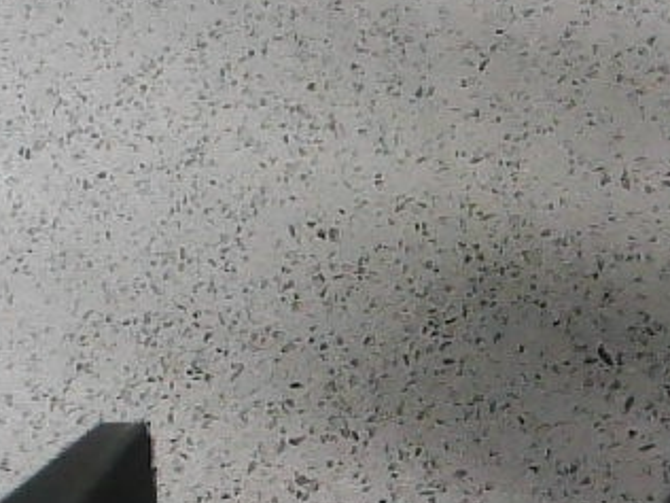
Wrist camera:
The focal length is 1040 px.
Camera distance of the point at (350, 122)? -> 31 centimetres
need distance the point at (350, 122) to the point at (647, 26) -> 9 centimetres
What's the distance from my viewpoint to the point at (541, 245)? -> 28 centimetres
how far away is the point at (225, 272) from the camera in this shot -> 30 centimetres
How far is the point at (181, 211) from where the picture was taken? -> 31 centimetres
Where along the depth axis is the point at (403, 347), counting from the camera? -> 28 centimetres
